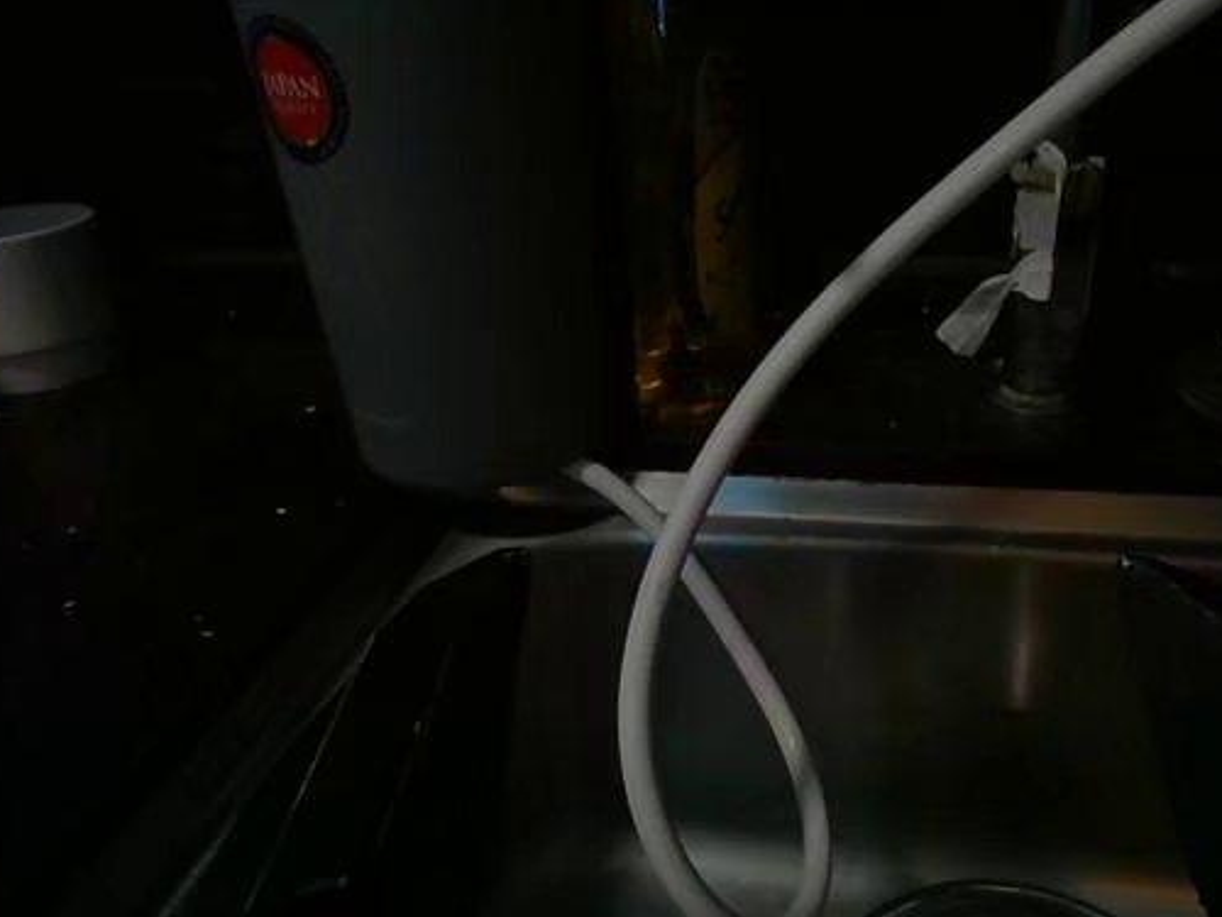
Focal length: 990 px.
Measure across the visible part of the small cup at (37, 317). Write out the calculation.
Real span: about 10.0 cm
Edges: (37, 206), (37, 390)
Span in pixels = 390 - 206 = 184 px
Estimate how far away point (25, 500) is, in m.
0.410
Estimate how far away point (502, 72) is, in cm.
33.1
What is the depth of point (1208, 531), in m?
0.391
